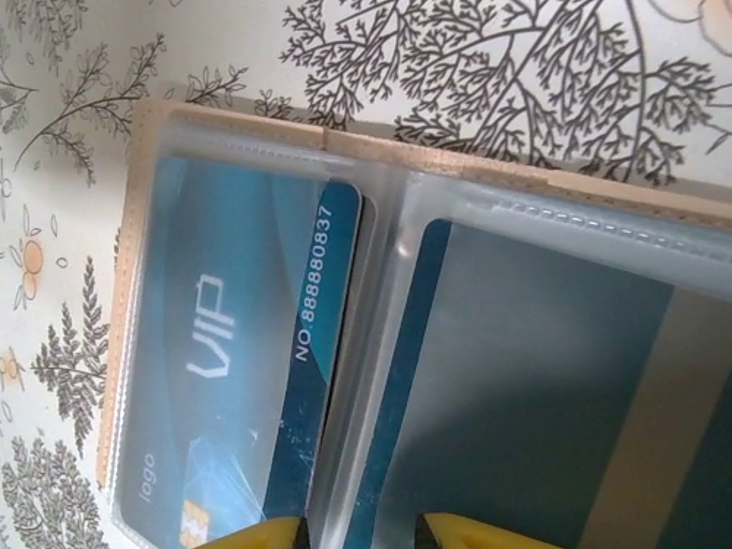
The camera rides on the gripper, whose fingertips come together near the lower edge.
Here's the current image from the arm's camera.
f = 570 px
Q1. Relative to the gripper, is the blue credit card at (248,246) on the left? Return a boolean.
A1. true

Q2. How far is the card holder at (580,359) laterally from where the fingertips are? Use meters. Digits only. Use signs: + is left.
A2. -0.030

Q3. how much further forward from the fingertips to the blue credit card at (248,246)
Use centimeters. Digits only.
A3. 3.7

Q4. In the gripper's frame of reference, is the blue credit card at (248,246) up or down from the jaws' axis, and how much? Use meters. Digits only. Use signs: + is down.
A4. -0.038

